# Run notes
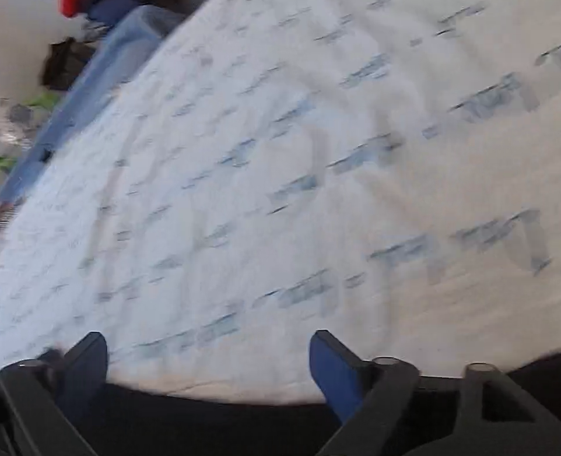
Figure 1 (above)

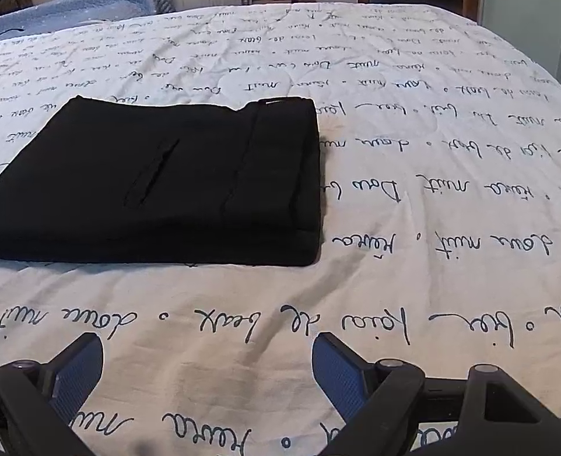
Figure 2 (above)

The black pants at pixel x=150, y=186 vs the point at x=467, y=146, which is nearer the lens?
The closer one is the black pants at pixel x=150, y=186.
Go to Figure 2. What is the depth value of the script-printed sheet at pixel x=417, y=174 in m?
Its depth is about 0.325 m.
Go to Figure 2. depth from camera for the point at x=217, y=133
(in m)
About 0.335 m from the camera.
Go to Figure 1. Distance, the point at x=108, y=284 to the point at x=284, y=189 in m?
~0.230 m
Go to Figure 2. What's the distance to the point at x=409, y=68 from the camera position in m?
It's 0.501 m away.
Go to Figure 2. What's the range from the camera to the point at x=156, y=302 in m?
The camera is 0.230 m from the point at x=156, y=302.
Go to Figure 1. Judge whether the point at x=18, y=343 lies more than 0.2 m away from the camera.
yes
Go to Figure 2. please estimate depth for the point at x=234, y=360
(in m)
It's roughly 0.198 m from the lens.
